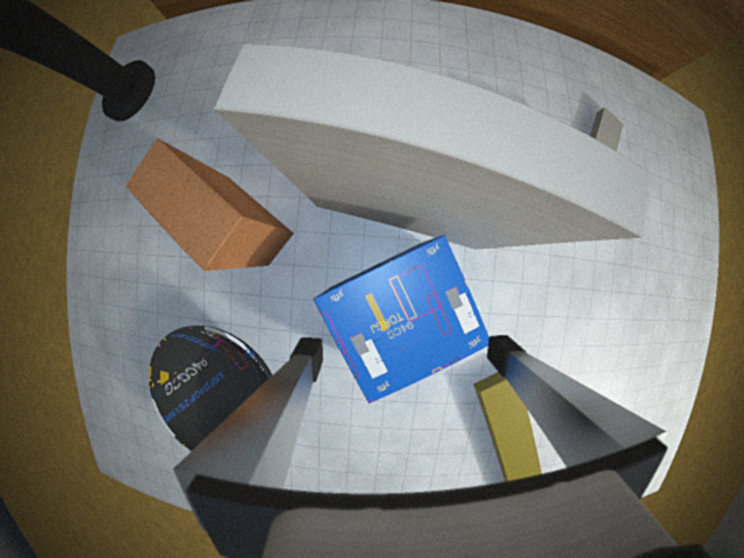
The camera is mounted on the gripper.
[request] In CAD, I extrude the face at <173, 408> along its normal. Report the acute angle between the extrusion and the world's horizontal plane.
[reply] Approx. 28 degrees.
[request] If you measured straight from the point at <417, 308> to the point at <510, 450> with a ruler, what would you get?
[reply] Approx. 0.231 metres.
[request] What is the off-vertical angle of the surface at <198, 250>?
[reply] Approx. 90 degrees.
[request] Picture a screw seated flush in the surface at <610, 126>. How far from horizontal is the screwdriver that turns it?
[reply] Approx. 90 degrees.
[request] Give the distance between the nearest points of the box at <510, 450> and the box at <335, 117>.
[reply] Approx. 0.134 metres.
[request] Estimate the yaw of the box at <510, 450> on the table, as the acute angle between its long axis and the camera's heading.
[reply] Approx. 21 degrees.
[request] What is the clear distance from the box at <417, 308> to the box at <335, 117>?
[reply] Approx. 0.007 metres.
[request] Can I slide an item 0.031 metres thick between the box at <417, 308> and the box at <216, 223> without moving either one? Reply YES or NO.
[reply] YES.
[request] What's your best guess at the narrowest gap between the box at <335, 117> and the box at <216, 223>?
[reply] Approx. 0.035 metres.
